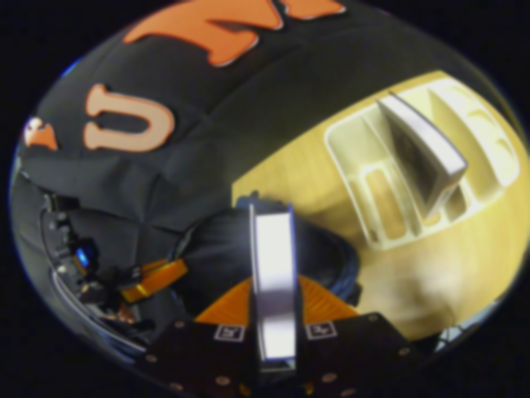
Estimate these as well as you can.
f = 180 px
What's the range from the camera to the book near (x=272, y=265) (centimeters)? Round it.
13cm from the camera.

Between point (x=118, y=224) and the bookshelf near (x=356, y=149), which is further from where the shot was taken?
The more distant is point (x=118, y=224).

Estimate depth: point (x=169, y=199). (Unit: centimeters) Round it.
Maybe 65cm.

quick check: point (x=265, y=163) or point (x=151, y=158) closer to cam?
It's point (x=151, y=158).

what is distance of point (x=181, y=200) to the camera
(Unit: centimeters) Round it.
That's 68cm.

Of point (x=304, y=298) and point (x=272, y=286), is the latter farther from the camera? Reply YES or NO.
YES.

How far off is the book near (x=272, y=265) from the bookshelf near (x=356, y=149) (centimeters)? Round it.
Roughly 31cm.

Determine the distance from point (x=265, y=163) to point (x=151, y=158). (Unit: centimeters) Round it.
Just about 42cm.

